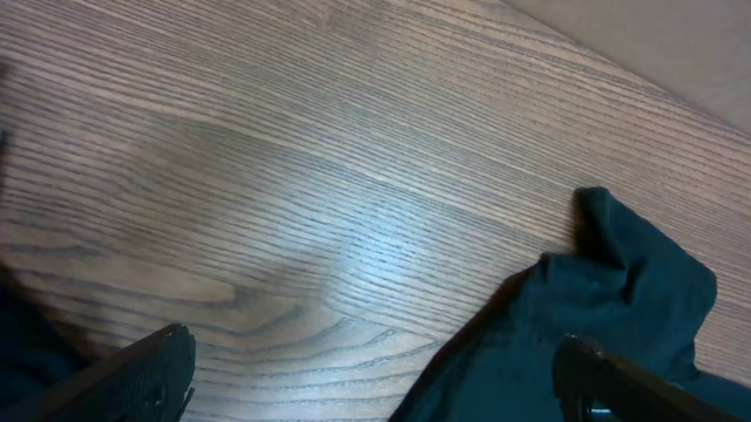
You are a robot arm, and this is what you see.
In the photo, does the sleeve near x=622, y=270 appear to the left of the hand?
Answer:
No.
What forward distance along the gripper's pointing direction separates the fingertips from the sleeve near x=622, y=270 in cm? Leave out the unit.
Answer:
16.3
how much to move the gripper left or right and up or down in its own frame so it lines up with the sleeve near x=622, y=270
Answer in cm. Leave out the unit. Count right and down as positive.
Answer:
18.3, 9.1
